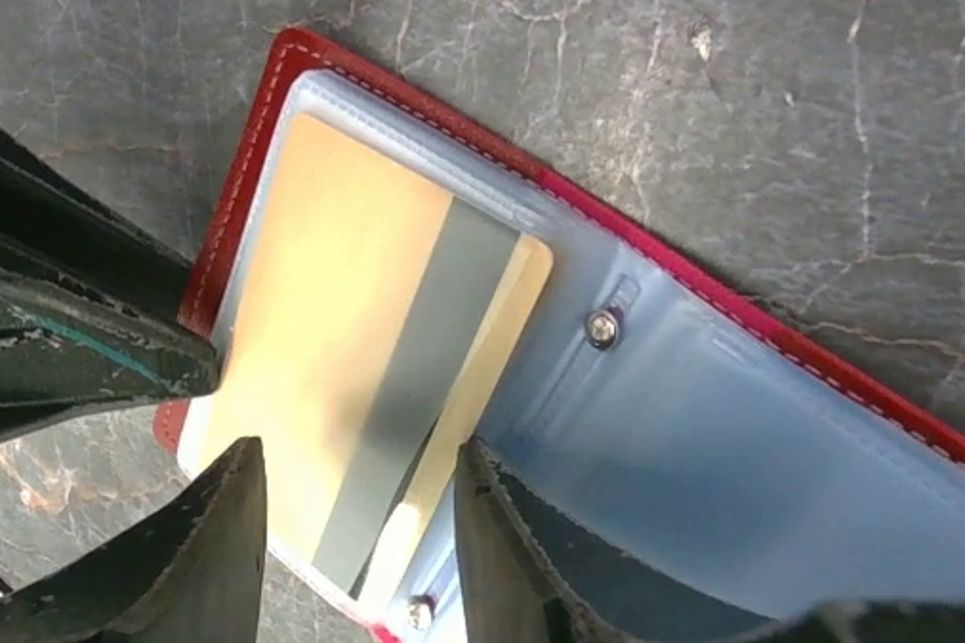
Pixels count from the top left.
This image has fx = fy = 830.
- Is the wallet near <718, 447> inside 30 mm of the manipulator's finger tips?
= Nope.
